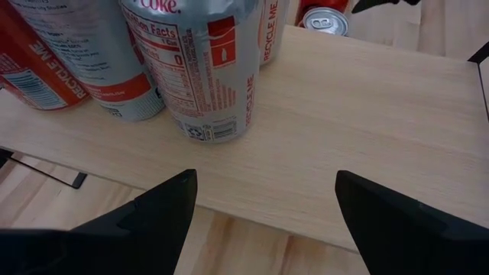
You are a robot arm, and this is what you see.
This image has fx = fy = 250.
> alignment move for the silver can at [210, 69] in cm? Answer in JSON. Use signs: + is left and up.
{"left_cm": 2.7, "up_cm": 4.7}
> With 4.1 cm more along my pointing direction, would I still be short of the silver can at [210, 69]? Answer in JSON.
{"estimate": false}
